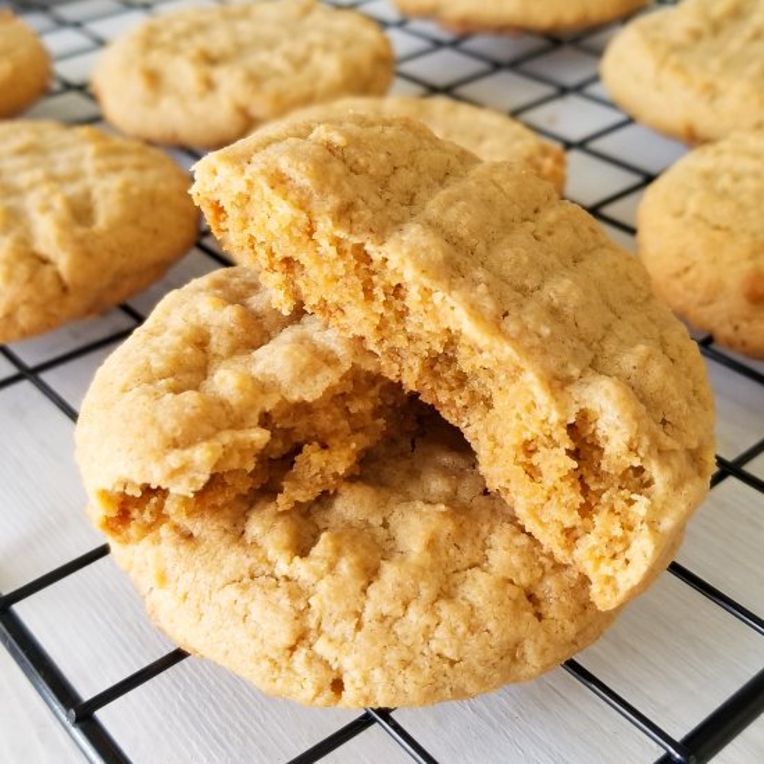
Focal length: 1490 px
**How far is it from the broken cookie half at x=488, y=322 over to the spot at pixel x=407, y=202?**
20 mm

**How far is it from the spot at pixel x=761, y=263 over to the spot at pixel x=456, y=310?
[a] 118 mm
[b] 82 mm**
b

**Work out which of the spot at pixel x=761, y=263 and the spot at pixel x=353, y=471 is closer to the camera.
[a] the spot at pixel x=761, y=263
[b] the spot at pixel x=353, y=471**
b

**Say the depth of the broken cookie half at x=488, y=322.
[a] 166 mm
[b] 336 mm
[c] 678 mm**
a

**Checking: how far is the spot at pixel x=407, y=202 from my camera right now?
[a] 276 mm
[b] 114 mm
[c] 177 mm
[d] 429 mm**
c

**Under 330 mm from the camera, the spot at pixel x=456, y=310?
[a] Yes
[b] No**
a

